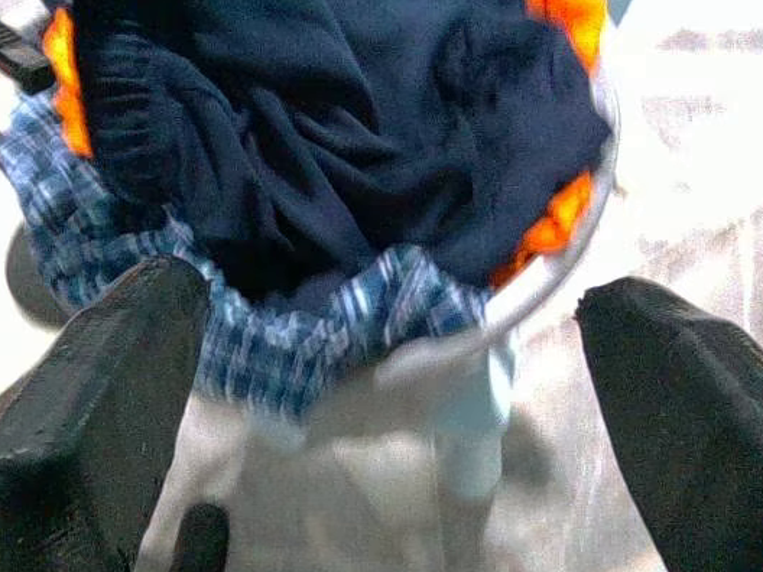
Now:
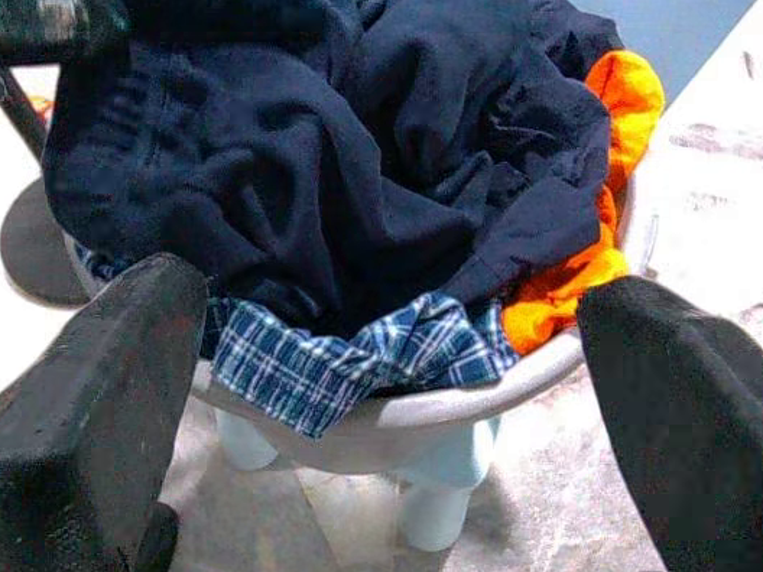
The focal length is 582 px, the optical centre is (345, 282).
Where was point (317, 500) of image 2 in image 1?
[357, 471]
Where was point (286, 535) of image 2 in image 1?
[332, 509]
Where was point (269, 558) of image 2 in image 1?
[319, 534]
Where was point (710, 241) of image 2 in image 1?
[711, 145]
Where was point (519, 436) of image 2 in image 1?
[545, 375]
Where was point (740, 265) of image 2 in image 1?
[746, 163]
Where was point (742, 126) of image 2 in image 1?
[727, 19]
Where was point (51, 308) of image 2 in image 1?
hidden
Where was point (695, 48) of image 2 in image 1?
out of view
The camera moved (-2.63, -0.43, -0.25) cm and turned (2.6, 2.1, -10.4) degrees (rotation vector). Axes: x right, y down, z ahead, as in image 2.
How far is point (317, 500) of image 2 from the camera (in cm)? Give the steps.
Same point in image 1: (357, 471)
Lens distortion: small
Corrected for the turn = (357, 471) rotated by (-2.6, -2.1, 10.4) degrees = (298, 498)
Parallax in x = 298 − 317 = -19 px
Pixels from centre = 298 − 345 = -47 px
Depth = (focal length × move right − pixels from centre × move ahead) ÷ parallax = (582 × (-2.63) − (-47) × (-0.25)) ÷ (-19) = (-1530.66 − 11.75) ÷ (-19) = -1542.41 ÷ (-19) = 81.2 cm
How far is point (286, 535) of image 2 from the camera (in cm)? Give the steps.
Same point in image 1: (332, 509)
Lens distortion: small
Corrected for the turn = (332, 509) rotated by (-2.6, -2.1, 10.4) degrees = (266, 532)
Parallax in x = 266 − 286 = -20 px
Pixels from centre = 266 − 345 = -79 px
Depth = (focal length × move right − pixels from centre × move ahead) ÷ parallax = (582 × (-2.63) − (-79) × (-0.25)) ÷ (-20) = (-1530.66 − 19.75) ÷ (-20) = -1550.41 ÷ (-20) = 77.5 cm
